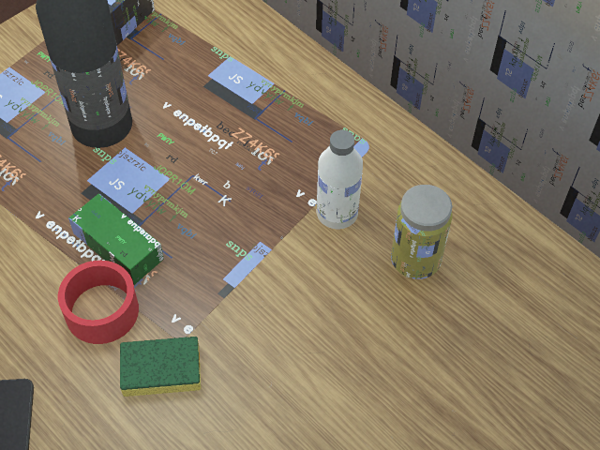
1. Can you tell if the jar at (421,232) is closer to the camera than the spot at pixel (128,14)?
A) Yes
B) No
A)
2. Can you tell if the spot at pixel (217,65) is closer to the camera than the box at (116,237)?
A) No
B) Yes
A)
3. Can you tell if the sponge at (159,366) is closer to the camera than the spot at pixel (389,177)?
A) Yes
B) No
A)
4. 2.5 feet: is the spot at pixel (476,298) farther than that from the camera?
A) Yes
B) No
A)
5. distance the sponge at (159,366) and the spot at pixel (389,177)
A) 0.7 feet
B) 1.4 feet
B)
